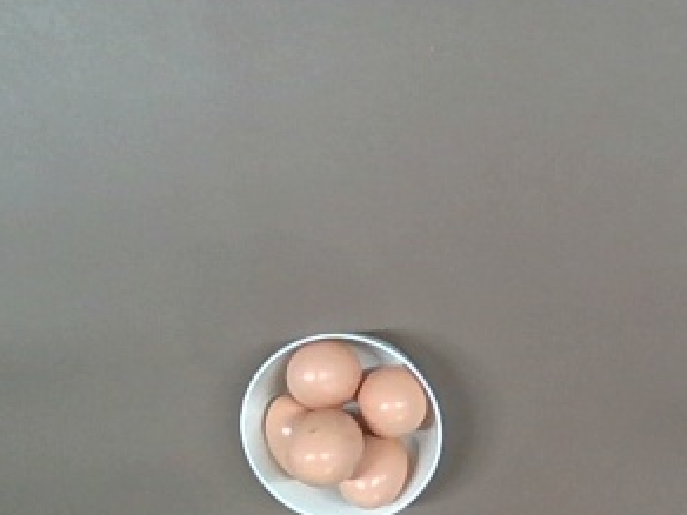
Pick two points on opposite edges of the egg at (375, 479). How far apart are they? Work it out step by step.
Real size ≈ 4.5 cm
Edges: (360, 507), (397, 439)
Size in the image = √((397 − 360)² + (507 − 439)²) = 77 px
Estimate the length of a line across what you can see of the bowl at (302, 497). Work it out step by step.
Real size ≈ 11.9 cm
Edges: (241, 429), (441, 429)
Size in the image = 441 − 241 = 200 px
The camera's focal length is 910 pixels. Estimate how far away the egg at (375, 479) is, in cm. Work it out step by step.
Depth = focal length × real size ÷ size in the image = 910 × 4.5 ÷ 77 = 53.2 cm
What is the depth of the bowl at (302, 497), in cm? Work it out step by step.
Depth = focal length × real size ÷ size in the image = 910 × 11.9 ÷ 200 = 54.1 cm
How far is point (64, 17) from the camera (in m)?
0.522
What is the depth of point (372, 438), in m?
0.544
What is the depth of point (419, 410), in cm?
52.7
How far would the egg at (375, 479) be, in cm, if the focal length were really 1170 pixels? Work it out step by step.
Depth = focal length × real size ÷ size in the image = 1170 × 4.5 ÷ 77 = 68.4 cm
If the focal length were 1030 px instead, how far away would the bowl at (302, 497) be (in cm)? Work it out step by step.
Depth = focal length × real size ÷ size in the image = 1030 × 11.9 ÷ 200 = 61.3 cm
